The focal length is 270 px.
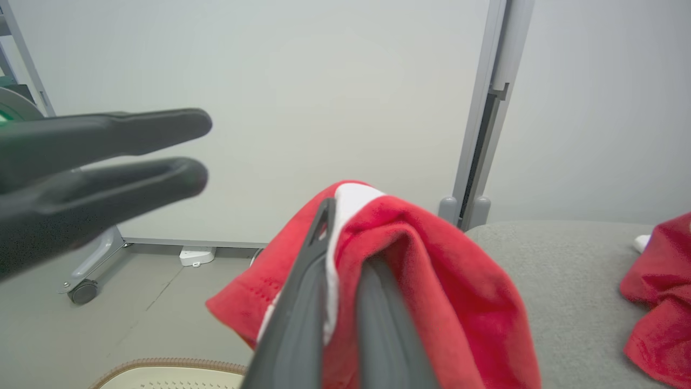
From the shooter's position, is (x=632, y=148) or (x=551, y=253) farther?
(x=632, y=148)

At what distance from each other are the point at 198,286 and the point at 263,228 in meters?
0.237

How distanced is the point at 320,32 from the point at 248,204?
43.1cm

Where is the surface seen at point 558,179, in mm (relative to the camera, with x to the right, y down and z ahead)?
(494, -31, 593)

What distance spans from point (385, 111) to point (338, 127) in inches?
4.10

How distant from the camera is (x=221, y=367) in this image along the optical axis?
1.255ft

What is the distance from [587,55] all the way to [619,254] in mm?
398

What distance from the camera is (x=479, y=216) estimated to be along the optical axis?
65.2 centimetres

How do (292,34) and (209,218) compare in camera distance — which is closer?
(292,34)

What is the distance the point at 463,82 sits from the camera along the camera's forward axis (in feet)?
1.666

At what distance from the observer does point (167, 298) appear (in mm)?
675

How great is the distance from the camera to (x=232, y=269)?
762 mm

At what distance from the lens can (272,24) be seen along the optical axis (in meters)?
0.481

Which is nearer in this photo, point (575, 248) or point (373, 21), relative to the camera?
point (575, 248)

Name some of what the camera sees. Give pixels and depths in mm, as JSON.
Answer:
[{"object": "caster wheel", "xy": [81, 292], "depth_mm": 644}]

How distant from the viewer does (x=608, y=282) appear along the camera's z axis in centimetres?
25.1

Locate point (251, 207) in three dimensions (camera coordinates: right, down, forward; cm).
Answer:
(-23.8, 4.0, 68.3)

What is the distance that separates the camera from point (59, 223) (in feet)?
0.284
